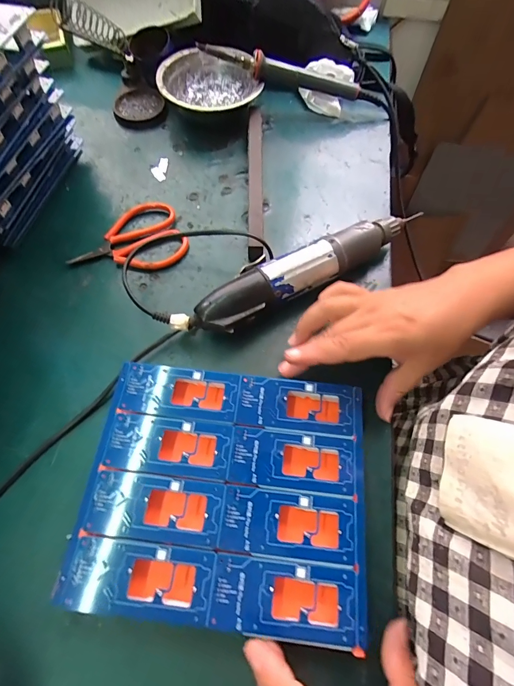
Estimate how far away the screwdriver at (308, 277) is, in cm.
31.6
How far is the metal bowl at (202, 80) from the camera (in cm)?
41.7
